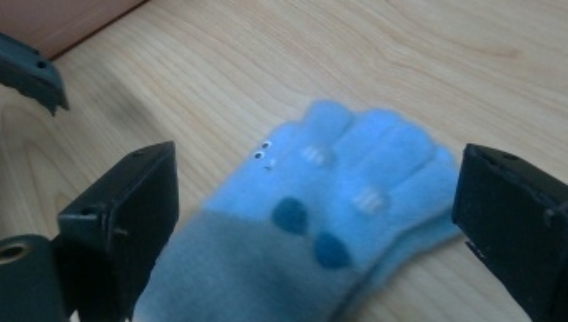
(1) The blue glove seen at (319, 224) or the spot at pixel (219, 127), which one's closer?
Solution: The blue glove seen at (319, 224).
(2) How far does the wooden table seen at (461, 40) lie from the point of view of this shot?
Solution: Roughly 20.2 cm.
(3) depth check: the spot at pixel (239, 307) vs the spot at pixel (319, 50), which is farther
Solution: The spot at pixel (319, 50).
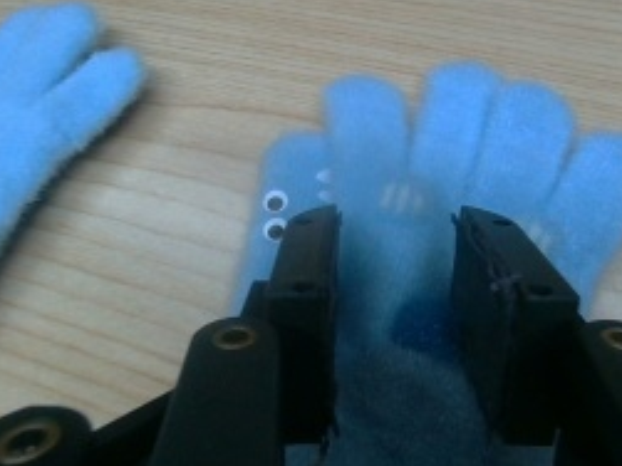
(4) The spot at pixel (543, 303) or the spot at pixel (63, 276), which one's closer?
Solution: The spot at pixel (543, 303).
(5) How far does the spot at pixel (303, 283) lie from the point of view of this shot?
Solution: Roughly 7.5 cm.
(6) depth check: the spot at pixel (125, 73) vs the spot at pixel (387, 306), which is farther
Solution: The spot at pixel (125, 73).
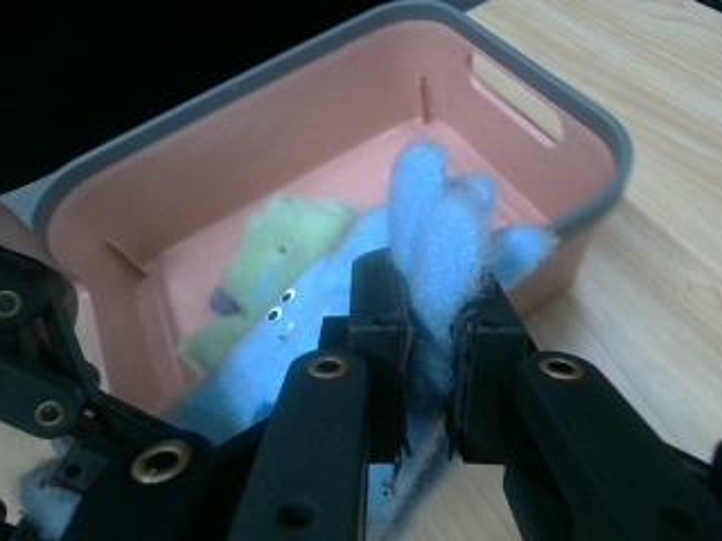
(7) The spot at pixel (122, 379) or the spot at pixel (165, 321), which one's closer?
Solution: The spot at pixel (122, 379).
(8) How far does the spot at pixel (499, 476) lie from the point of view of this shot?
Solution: Roughly 22.7 cm.
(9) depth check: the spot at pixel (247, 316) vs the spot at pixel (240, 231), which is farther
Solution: The spot at pixel (240, 231).
